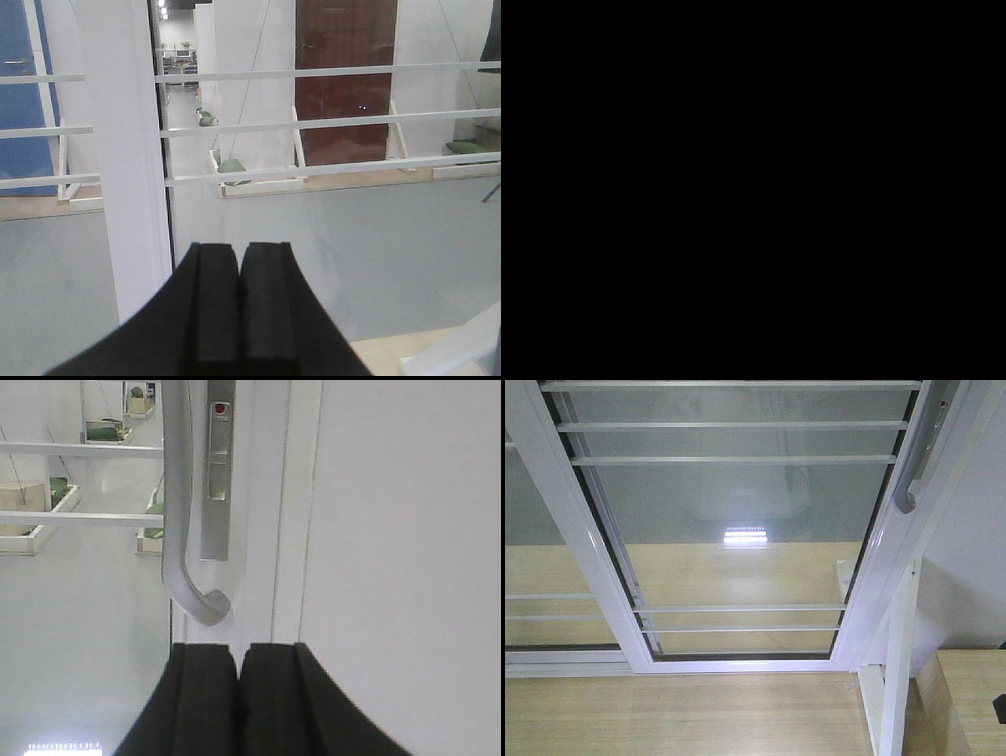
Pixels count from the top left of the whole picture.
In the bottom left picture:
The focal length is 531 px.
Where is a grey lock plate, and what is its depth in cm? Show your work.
Pixel: (218, 439)
Opposite edges: (205, 443), (232, 444)
Apparent span = √((232 − 205)² + (444 − 443)²) = 27 px
Physical span ≈ 2.5 cm
Depth = focal length × physical span / apparent span = 531 × 2.5 / 27 = 49.2 cm
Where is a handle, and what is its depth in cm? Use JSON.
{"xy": [178, 461], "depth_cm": 43.9}
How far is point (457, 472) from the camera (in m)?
0.52
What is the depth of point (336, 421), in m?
0.50
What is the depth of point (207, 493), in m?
0.51
